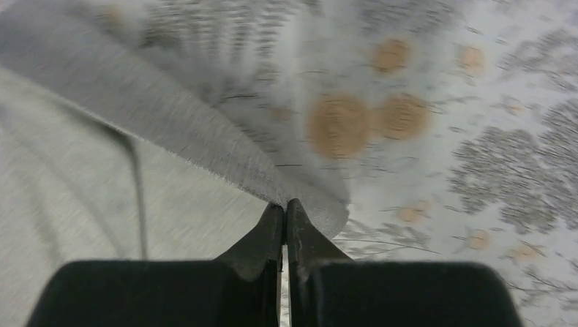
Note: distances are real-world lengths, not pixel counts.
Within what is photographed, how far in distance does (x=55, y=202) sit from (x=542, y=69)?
419 mm

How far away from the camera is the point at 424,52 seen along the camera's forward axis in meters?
0.189

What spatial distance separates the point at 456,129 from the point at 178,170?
0.703ft

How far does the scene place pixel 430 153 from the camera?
0.670 feet

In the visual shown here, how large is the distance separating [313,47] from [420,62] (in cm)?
6.7

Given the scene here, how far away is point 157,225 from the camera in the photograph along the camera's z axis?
293mm

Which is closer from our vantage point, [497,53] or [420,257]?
[497,53]

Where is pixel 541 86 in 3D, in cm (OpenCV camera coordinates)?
(14.2, -4.3, 17.7)

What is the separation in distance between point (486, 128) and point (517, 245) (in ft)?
0.268

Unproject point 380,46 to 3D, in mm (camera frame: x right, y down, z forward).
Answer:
(56, -72, 195)

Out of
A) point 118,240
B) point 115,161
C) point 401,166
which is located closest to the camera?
point 401,166

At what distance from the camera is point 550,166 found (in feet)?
0.612

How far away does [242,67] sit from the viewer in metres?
0.224

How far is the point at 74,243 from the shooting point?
1.079 feet

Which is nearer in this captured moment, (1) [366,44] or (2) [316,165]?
(1) [366,44]

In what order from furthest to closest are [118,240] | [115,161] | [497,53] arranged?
[118,240], [115,161], [497,53]

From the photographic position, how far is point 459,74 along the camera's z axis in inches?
7.36

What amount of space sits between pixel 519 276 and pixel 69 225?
0.399 m

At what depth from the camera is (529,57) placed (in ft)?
0.574

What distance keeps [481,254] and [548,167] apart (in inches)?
2.72

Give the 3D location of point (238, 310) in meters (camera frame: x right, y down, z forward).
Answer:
(-0.006, 0.018, 0.038)

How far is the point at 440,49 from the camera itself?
0.186m

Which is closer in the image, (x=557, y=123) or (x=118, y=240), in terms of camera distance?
(x=557, y=123)
